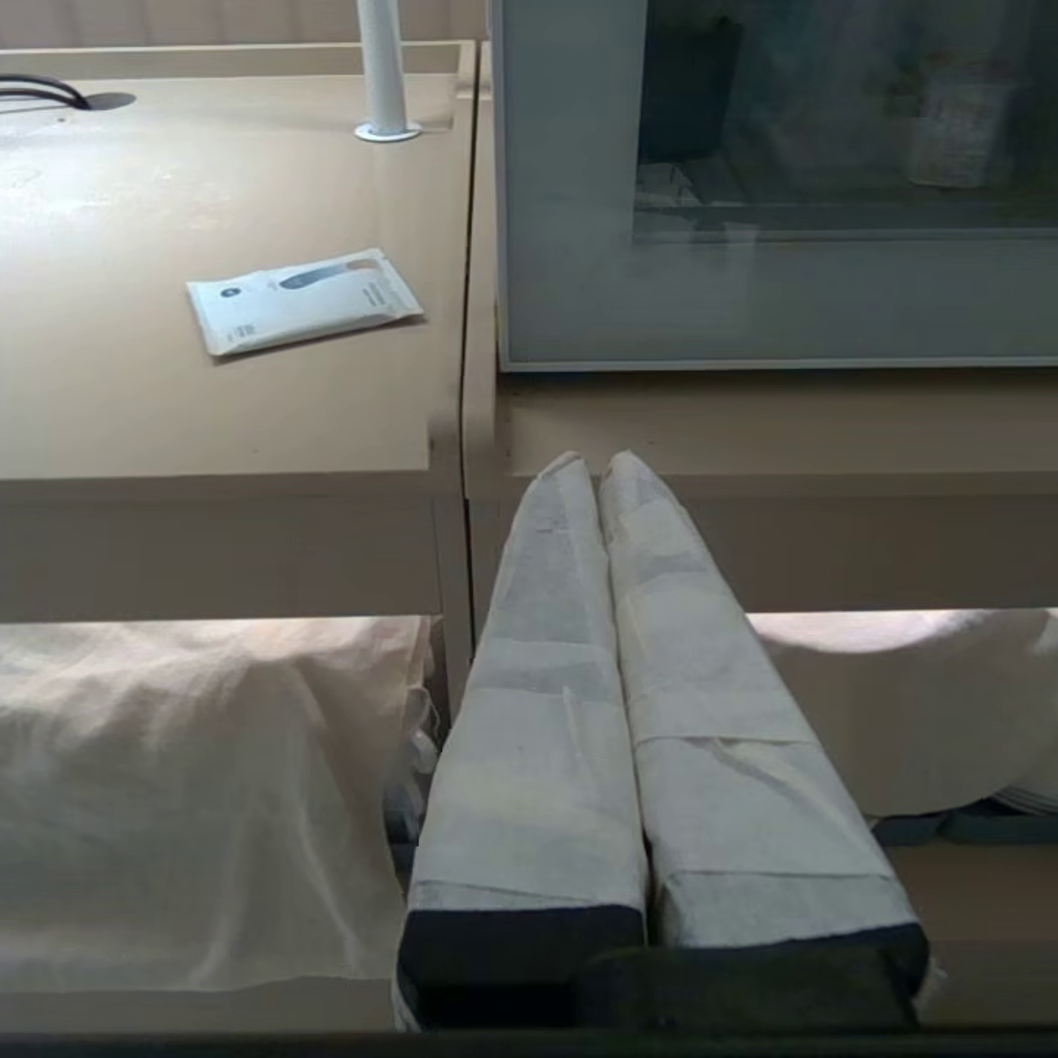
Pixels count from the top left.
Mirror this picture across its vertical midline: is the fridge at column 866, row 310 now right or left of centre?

left

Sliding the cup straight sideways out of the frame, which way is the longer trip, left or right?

left

